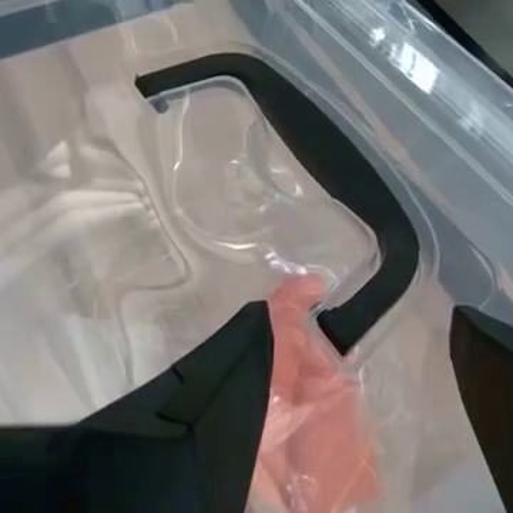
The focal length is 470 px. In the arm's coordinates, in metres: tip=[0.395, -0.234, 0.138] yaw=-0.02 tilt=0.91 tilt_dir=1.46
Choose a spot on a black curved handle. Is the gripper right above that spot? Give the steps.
Black curved handle: pixel (334, 170)
Going straight down, the gripper lands at: (305, 432)
Error right in the picture ~ 0.016 m
Error up in the picture ~ 0.164 m
Picture right, in the arm's axes = (cos(yaw), sin(yaw)) = (cos(-0.02), sin(-0.02)) = (1.000, -0.020)
Picture up, in the arm's axes = (-sin(yaw), cos(yaw)) = (0.020, 1.000)
Move = error right * picture right + error up * picture up = 0.016 * (1.000, -0.020) + 0.164 * (0.020, 1.000) = (0.019, 0.164) m
Goal = tip + move = (0.395, -0.234) + (0.019, 0.164) = (0.414, -0.070) m
Length of the move = sqrt(0.019**2 + 0.164**2) = 0.165 m
Lined up (within 0.02 m)? 0.165 >= 0.02, so no
